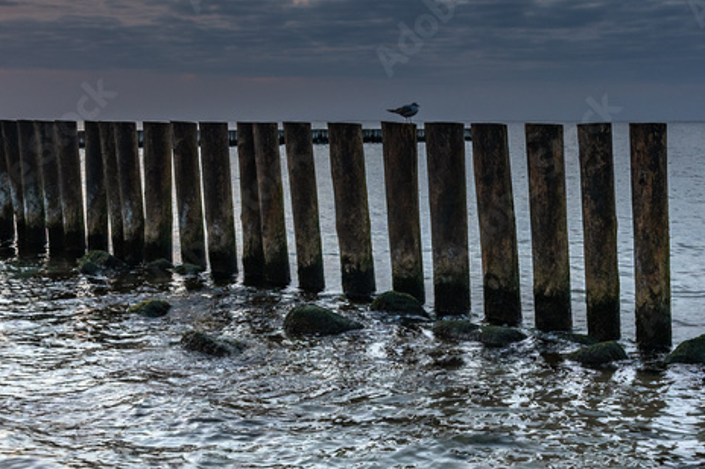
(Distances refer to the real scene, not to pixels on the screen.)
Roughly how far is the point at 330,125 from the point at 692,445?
18.4 feet

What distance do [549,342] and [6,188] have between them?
9.40 meters

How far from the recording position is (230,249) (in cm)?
1136

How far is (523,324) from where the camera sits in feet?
30.4

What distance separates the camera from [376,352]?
8045 mm

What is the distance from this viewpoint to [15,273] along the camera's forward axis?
1182 centimetres

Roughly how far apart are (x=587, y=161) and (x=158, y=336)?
4.28 meters

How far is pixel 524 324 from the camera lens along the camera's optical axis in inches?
366

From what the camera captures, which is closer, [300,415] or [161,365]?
[300,415]

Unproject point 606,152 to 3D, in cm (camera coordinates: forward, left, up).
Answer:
(818, -232, 75)

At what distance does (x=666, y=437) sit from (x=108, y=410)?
3.73m

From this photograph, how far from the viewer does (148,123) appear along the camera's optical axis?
11725 mm

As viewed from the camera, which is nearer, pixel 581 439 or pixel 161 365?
pixel 581 439

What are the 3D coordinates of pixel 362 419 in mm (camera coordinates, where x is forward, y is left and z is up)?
(6149, -69, -1266)

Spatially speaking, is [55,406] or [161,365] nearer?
[55,406]

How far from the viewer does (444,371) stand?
7435mm

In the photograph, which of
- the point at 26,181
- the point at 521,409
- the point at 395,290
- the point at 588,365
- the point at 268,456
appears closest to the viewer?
the point at 268,456

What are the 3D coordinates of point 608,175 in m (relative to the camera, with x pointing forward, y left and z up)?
(8.15, -2.33, 0.54)

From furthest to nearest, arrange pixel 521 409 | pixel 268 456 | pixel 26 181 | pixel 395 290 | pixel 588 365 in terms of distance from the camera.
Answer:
1. pixel 26 181
2. pixel 395 290
3. pixel 588 365
4. pixel 521 409
5. pixel 268 456

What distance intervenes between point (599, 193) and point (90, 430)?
482 centimetres

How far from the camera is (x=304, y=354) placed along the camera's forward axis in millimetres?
7957

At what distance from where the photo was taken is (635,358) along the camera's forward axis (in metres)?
7.83

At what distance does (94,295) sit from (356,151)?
138 inches
